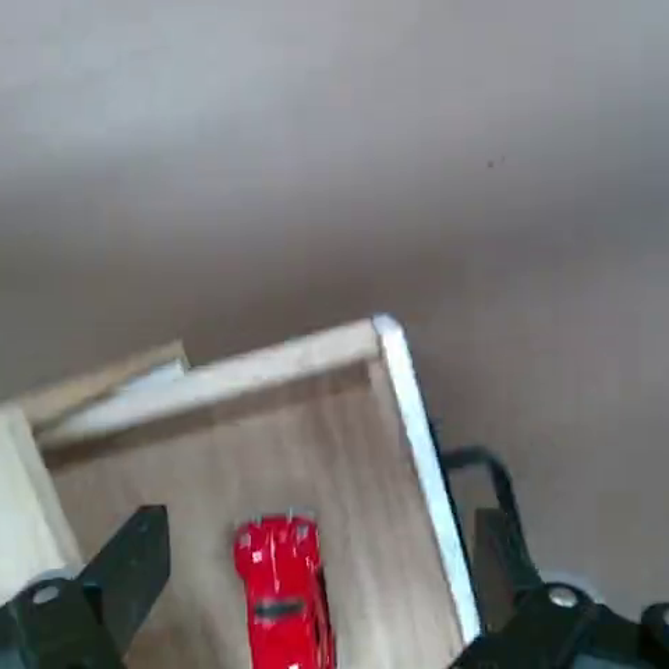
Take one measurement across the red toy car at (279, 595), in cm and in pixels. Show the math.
Physical span ≈ 4.2 cm
Opposite edges: (247, 600), (326, 588)
Span in pixels = √((326 − 247)² + (600 − 588)²) = 80 px
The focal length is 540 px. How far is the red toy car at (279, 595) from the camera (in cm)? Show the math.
Distance = focal length × physical span ÷ span in pixels = 540 × 4.2 ÷ 80 = 28.4 cm
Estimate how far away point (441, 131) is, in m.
0.393
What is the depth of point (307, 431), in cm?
30.3
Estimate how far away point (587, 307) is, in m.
0.406
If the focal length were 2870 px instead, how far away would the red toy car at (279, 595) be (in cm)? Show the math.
Distance = focal length × physical span ÷ span in pixels = 2870 × 4.2 ÷ 80 = 150.7 cm
